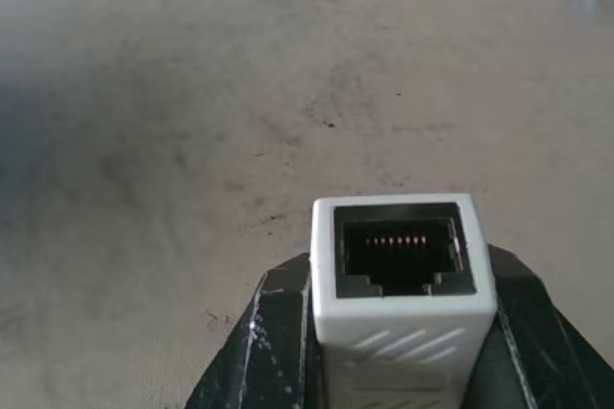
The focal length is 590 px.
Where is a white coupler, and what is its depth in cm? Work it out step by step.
Location: (400, 305)
Opposite edges: (315, 315), (496, 309)
Size in pixels = √((496 - 315)² + (315 - 309)²) = 181 px
Physical size ≈ 2.1 cm
Distance = focal length · physical size / size in pixels = 590 · 2.1 / 181 = 6.8 cm
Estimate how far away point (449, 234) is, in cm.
7.8
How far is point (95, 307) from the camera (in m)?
0.131
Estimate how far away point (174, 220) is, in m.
0.149
